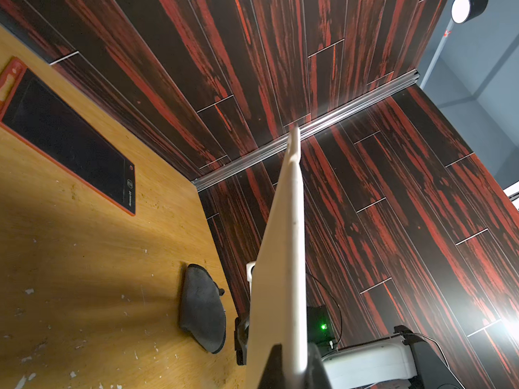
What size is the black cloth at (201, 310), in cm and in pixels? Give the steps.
Real size ≈ 15.8 cm
Edges: (201, 346), (203, 268)
Size in the image = √((203 - 201)² + (346 - 268)²) = 78 px
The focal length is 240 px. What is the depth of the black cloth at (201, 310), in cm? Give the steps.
Distance from the camera = focal length · real size / size in the image = 240 · 15.8 / 78 = 48.6 cm
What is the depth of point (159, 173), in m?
0.647
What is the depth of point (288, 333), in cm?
8.1
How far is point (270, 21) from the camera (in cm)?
54.2
